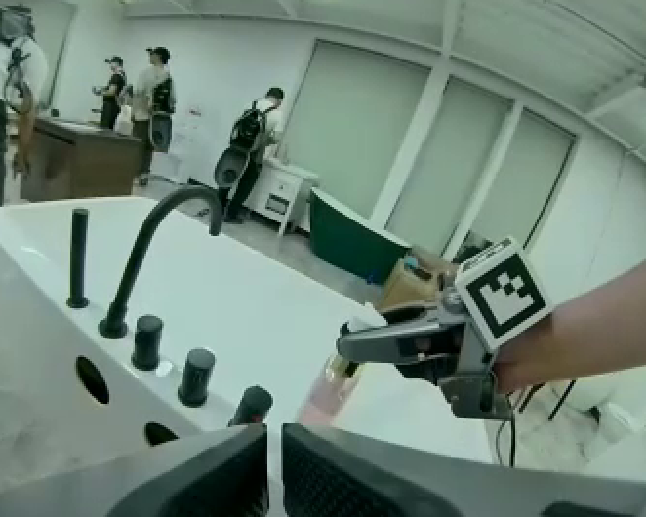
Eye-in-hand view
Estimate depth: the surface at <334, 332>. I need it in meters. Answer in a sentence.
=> The surface at <334, 332> is at a depth of 0.790 m.
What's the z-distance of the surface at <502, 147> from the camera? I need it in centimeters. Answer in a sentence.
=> The surface at <502, 147> appears at a camera distance of 320.7 cm.
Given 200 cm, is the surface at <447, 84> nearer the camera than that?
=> nope
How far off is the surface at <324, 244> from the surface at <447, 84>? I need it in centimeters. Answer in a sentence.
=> The distance separating the surface at <447, 84> and the surface at <324, 244> is roughly 249.5 cm.
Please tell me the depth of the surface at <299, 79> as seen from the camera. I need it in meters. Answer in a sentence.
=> In this image, the depth of the surface at <299, 79> is roughly 3.698 m.
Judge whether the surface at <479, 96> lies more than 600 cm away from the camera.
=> nope
